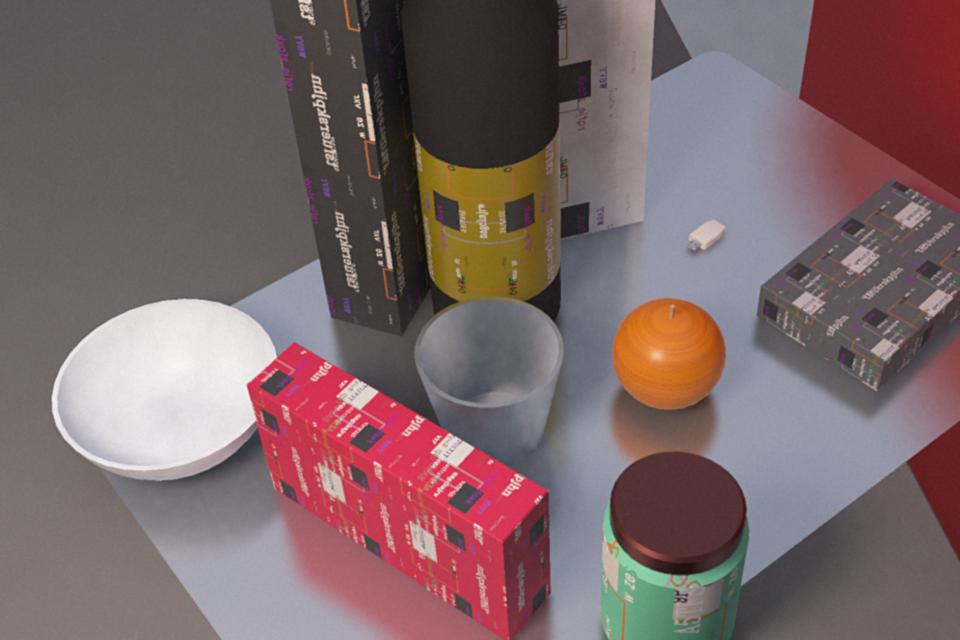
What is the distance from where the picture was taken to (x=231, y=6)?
117.7cm

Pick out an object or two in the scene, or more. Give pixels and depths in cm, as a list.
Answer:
- plug [706,235]: 93.7 cm
- box [405,489]: 69.3 cm

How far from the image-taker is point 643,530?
647 millimetres

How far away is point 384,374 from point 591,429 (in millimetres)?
142

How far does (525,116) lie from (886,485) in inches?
12.06

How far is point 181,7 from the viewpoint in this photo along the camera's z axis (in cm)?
118.0

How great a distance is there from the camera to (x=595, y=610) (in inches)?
29.26

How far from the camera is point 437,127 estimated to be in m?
0.759

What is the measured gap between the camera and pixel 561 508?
791mm

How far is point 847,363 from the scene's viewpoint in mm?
847

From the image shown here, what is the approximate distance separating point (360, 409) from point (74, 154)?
0.447 m

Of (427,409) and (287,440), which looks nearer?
(287,440)

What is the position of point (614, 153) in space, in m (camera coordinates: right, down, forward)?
(0.091, -0.113, 0.905)

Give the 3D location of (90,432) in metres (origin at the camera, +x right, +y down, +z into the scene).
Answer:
(-0.241, 0.070, 0.823)

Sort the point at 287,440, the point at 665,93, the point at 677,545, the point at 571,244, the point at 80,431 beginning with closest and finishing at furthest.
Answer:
the point at 677,545
the point at 287,440
the point at 80,431
the point at 571,244
the point at 665,93

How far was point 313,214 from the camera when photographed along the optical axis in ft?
2.749

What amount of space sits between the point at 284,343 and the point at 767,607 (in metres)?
0.360

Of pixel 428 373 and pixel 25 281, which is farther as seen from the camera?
pixel 25 281
